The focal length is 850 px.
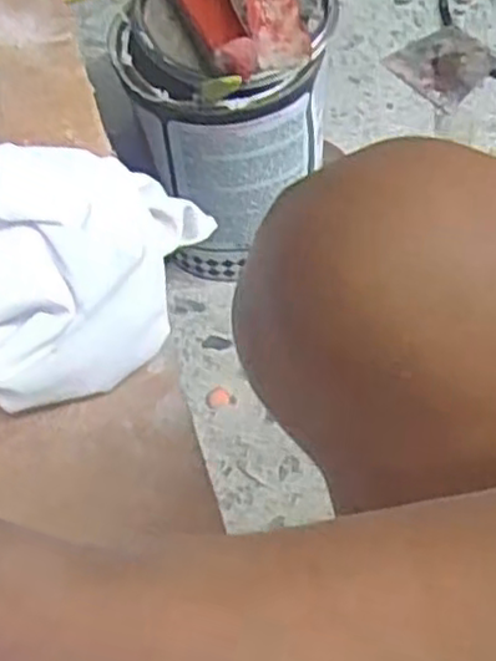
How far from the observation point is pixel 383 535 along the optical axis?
19.0cm

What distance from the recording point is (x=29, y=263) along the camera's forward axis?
16.62 inches

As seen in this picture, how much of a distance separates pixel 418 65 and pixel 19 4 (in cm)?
46.6

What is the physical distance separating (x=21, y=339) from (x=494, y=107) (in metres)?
0.62

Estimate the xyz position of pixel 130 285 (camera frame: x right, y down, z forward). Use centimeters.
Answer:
(-5.7, -2.2, 41.9)

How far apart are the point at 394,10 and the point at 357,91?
5.36 inches

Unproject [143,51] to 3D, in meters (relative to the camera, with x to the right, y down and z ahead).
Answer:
(-0.075, -0.204, 0.632)

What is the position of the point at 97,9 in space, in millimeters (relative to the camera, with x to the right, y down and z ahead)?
(-166, -358, 967)

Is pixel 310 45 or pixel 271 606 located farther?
pixel 310 45

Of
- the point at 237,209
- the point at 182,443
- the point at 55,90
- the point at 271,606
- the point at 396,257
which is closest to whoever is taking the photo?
the point at 271,606

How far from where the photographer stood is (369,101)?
867 millimetres

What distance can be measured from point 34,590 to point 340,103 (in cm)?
75.8

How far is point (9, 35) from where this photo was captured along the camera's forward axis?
1.769ft

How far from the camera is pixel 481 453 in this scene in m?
0.23

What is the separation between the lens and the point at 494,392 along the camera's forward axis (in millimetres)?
225

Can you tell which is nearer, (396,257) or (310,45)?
(396,257)

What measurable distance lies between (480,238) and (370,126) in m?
0.66

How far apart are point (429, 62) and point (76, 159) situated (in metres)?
0.55

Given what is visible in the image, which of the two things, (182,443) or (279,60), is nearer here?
(182,443)

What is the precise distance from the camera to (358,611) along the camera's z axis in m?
0.18

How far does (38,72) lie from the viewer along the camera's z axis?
0.52 metres

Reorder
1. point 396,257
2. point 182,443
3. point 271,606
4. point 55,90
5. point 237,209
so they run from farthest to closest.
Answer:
point 237,209
point 55,90
point 182,443
point 396,257
point 271,606

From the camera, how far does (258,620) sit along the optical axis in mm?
175
